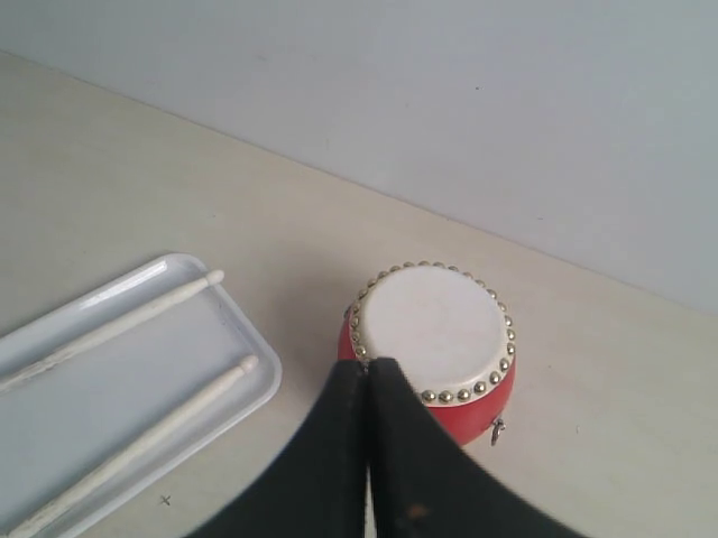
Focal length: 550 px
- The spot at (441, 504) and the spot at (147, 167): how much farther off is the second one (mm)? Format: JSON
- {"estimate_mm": 611}
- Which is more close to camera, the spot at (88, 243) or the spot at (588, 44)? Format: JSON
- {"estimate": "spot at (588, 44)"}
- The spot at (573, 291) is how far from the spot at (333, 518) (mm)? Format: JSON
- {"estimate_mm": 557}
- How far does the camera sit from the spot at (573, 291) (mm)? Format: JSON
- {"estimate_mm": 573}
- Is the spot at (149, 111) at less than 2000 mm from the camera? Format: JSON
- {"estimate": true}
